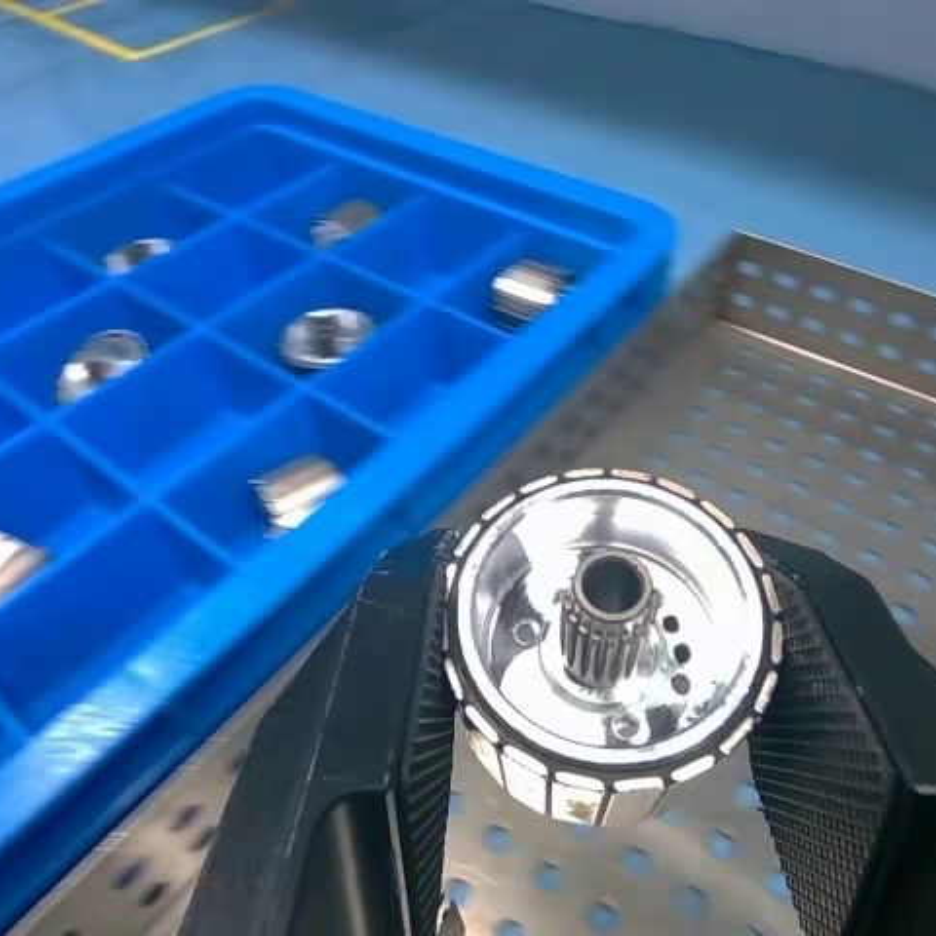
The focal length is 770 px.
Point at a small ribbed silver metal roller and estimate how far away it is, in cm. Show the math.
Position in the image: (615, 628)
Endpoints: (469, 740), (738, 530)
Apparent size = √((738 − 469)² + (740 − 530)²) = 341 px
Actual size ≈ 3.5 cm
Distance = focal length × actual size / apparent size = 770 × 3.5 / 341 = 7.9 cm
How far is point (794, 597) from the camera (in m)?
0.075
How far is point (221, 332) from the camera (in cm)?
27.8
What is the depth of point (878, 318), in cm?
30.5
